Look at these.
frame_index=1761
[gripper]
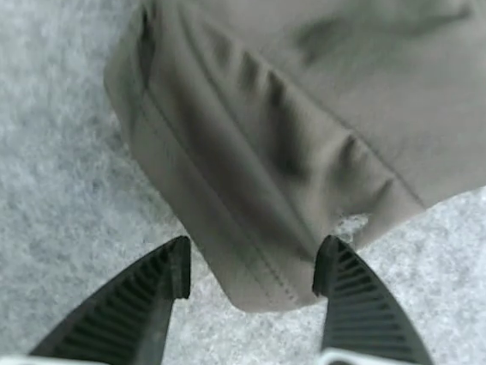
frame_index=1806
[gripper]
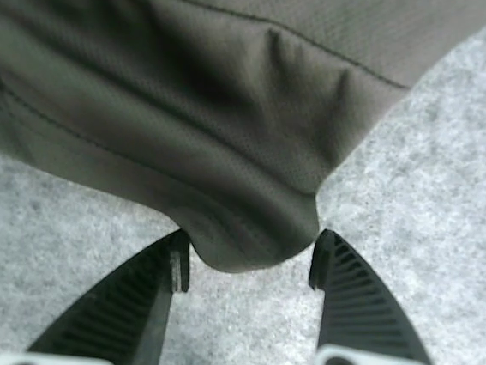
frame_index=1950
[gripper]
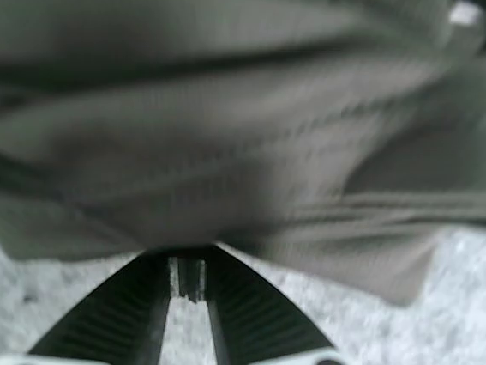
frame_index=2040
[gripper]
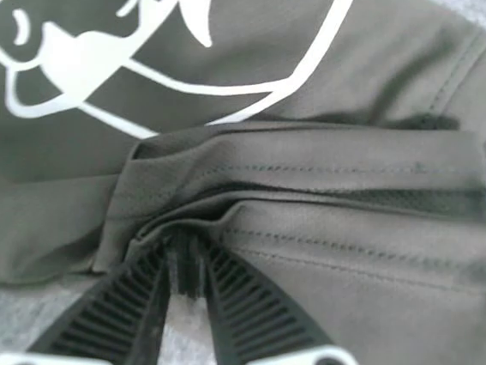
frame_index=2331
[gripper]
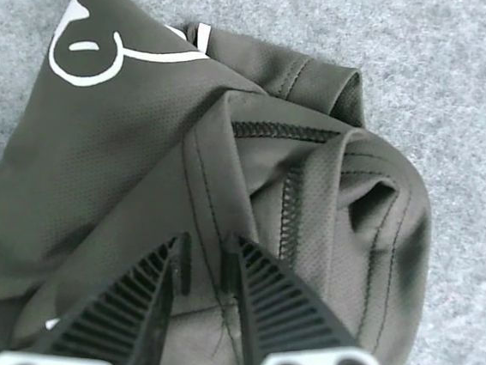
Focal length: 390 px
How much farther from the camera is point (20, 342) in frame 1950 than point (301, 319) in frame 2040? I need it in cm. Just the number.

4.2

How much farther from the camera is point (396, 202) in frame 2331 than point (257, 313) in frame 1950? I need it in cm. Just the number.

4.3

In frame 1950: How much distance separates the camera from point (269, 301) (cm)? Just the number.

9.8

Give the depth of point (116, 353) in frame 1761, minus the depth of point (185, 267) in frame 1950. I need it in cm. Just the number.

-3.6

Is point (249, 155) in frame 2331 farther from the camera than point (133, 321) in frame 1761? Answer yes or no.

yes

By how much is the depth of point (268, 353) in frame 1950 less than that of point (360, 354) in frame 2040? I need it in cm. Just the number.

5.5

